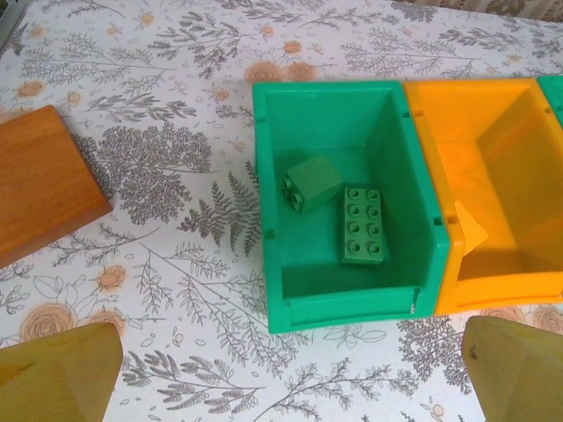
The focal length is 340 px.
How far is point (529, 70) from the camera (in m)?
0.406
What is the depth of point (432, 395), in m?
0.256
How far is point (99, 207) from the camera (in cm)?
28.3
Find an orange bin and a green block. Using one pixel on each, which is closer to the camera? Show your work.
Orange bin: pixel (491, 135), depth: about 33.1 cm
Green block: pixel (311, 182), depth: about 28.4 cm
Compare the depths: 28.4 < 33.1
Closer: green block
